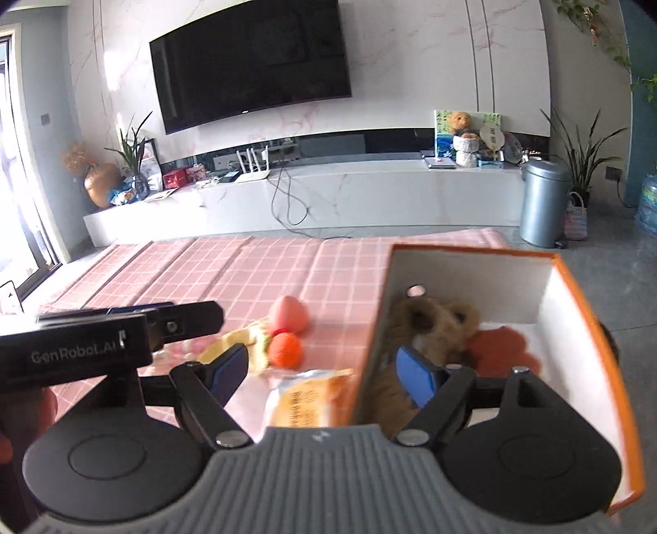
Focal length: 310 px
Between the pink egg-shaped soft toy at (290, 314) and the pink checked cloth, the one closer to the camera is the pink egg-shaped soft toy.
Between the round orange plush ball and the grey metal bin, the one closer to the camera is the round orange plush ball.
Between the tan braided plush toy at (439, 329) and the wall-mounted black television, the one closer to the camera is the tan braided plush toy.
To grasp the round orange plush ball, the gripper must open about 4.3 cm.
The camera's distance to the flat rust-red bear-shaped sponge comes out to 29.0 cm.
